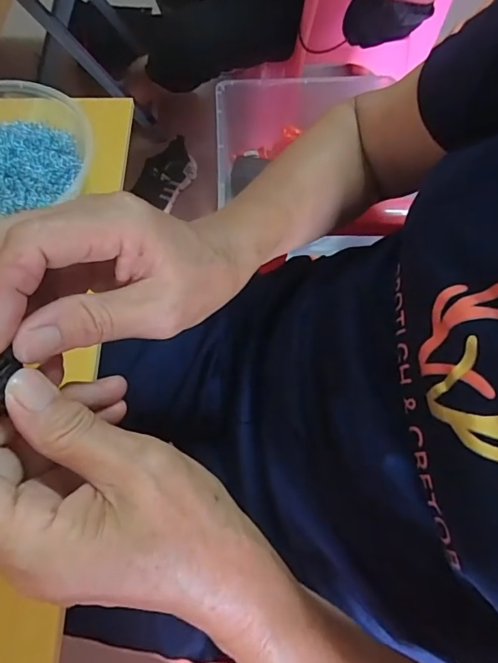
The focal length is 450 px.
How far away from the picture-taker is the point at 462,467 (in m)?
0.230

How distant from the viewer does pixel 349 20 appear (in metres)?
0.746

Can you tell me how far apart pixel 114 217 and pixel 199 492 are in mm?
113

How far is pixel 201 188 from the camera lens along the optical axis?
41.33 inches

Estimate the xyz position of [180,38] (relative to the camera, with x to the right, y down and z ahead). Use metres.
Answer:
(-0.126, -0.529, 0.751)

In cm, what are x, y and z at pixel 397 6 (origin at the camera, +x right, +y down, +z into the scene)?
(24.9, -56.2, 75.0)

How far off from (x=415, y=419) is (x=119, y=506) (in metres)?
0.172

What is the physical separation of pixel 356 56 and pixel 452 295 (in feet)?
2.551

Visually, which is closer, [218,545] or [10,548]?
[10,548]

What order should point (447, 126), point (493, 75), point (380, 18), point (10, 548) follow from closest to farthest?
point (10, 548) → point (493, 75) → point (447, 126) → point (380, 18)

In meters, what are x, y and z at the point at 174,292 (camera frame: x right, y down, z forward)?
(-0.034, -0.019, 0.197)

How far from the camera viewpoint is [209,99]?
3.386 feet

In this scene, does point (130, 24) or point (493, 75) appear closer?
point (493, 75)

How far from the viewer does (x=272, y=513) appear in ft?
1.283

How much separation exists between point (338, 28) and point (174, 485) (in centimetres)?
84.9

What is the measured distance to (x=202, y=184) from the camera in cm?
104.9

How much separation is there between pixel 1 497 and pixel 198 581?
7.6 centimetres

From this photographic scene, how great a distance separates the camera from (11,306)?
0.526ft

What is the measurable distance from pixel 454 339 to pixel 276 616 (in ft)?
0.477

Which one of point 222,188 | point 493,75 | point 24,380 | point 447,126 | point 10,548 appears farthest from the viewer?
point 222,188

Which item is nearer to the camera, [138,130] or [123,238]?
[123,238]

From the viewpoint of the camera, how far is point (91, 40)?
3.666 feet

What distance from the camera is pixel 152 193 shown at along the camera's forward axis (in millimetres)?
984
